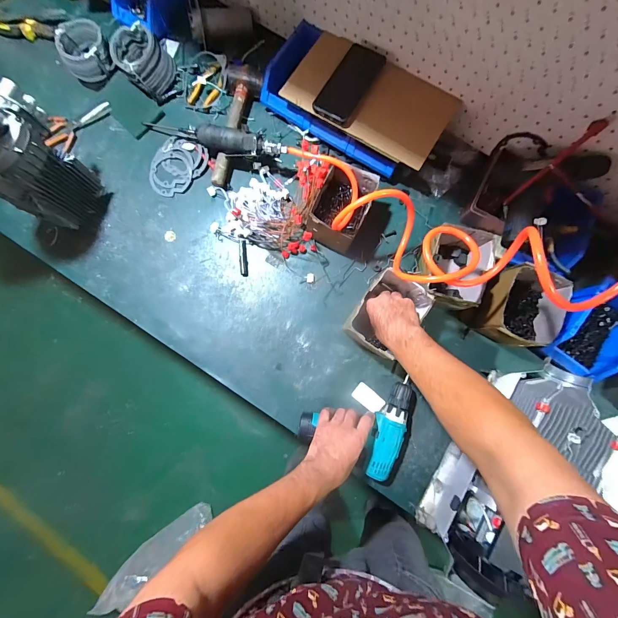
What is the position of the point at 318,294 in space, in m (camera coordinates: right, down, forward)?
(0.020, -0.032, 0.654)

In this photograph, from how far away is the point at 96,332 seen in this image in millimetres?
1388

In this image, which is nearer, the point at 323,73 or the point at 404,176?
the point at 323,73

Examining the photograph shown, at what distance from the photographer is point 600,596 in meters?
0.183

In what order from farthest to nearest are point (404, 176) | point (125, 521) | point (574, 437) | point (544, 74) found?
1. point (125, 521)
2. point (404, 176)
3. point (544, 74)
4. point (574, 437)

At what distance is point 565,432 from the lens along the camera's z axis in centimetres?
44.1

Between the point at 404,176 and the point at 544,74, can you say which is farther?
the point at 404,176

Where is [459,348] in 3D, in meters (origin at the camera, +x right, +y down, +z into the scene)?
(0.318, 0.083, 0.637)

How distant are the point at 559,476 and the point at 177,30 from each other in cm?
107.2

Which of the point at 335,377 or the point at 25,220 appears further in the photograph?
the point at 25,220

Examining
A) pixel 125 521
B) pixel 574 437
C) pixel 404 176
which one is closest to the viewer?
pixel 574 437

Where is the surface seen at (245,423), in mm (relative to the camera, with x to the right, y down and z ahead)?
(-275, 490, 1294)

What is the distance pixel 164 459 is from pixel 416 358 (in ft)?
4.339

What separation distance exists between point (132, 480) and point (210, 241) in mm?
1211

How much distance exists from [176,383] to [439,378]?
126.8cm

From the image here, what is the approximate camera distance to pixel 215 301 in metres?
0.658

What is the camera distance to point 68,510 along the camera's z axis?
1233 millimetres

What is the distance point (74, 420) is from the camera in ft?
4.281

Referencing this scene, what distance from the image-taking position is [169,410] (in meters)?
1.343

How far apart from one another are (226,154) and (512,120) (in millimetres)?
585

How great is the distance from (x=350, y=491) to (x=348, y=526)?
12.2 centimetres

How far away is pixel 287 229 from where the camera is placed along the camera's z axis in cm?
64.8

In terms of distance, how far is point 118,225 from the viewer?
0.675 meters
